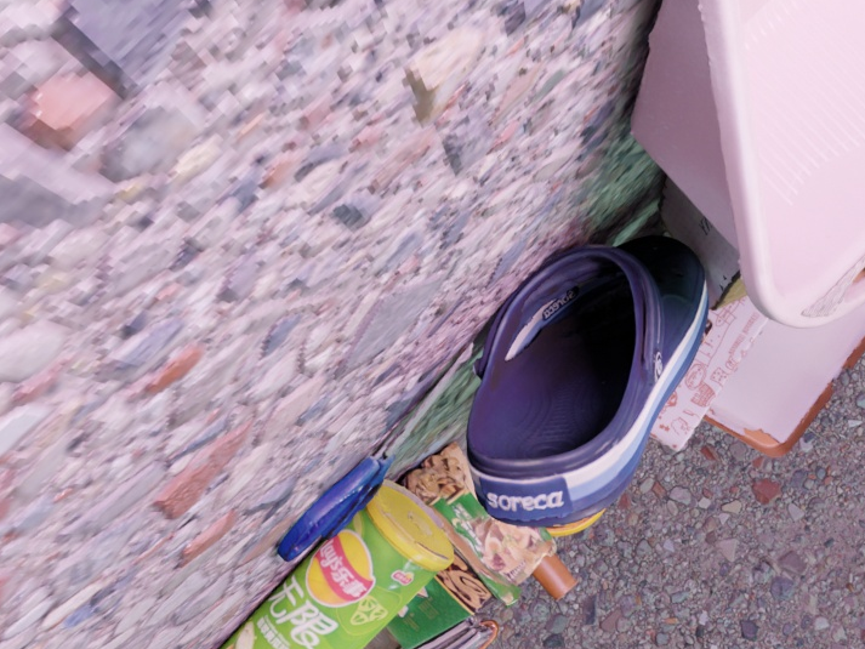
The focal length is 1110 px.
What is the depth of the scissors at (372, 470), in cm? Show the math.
Opposite edges: (478, 354), (280, 558)
Real span across the view ≈ 16.3 cm
Apparent span = √((478 - 280)² + (558 - 354)²) = 284 px
Distance from the camera = focal length · real span / apparent span = 1110 · 16.3 / 284 = 63.7 cm
